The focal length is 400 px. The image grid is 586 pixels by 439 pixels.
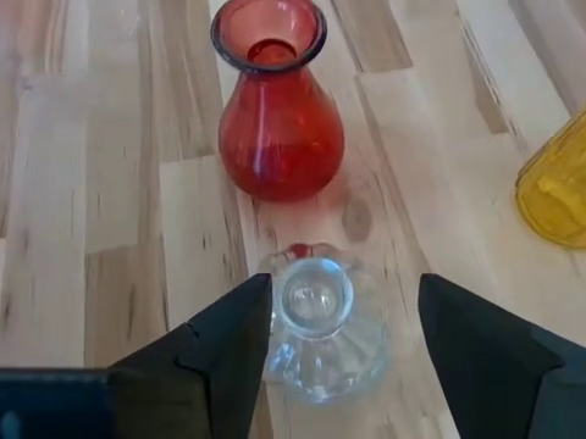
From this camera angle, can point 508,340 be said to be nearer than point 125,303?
Yes

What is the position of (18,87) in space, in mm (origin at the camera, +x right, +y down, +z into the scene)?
(-185, -90, 276)

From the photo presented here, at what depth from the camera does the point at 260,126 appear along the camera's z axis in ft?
0.59

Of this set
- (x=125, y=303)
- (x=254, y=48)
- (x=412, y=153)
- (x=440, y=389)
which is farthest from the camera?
(x=412, y=153)

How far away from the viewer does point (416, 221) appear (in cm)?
22.6

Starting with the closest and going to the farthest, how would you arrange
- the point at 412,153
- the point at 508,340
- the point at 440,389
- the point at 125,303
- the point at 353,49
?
the point at 508,340
the point at 440,389
the point at 125,303
the point at 412,153
the point at 353,49

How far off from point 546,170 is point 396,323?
0.11 m

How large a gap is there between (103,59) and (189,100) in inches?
2.95

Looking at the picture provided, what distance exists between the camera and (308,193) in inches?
8.51

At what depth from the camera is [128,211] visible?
0.24m

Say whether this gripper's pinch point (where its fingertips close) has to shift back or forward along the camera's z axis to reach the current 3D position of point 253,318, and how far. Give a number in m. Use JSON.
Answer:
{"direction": "back", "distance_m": 0.026}

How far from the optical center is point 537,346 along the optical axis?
0.06 m

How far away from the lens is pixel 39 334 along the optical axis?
0.690 feet

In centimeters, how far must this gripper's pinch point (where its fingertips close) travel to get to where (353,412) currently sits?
10.9

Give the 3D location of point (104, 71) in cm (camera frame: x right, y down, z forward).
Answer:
(-13.0, -10.2, 27.9)

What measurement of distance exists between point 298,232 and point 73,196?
0.14 m

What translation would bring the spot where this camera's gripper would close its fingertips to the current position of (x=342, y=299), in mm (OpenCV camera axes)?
(1, 8, 28)

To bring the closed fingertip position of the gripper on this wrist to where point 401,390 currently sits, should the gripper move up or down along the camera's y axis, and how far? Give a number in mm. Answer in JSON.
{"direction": "down", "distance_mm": 65}

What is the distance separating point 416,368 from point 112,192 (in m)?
0.20

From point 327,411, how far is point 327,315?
0.263ft

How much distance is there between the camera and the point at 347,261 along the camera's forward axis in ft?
0.71

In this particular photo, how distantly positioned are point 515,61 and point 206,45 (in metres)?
0.22

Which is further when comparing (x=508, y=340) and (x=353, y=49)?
(x=353, y=49)

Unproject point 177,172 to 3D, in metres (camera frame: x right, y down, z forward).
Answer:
(-0.070, -0.029, 0.245)

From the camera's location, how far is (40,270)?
0.22 meters

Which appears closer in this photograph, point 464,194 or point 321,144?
point 321,144

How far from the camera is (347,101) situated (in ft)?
0.86
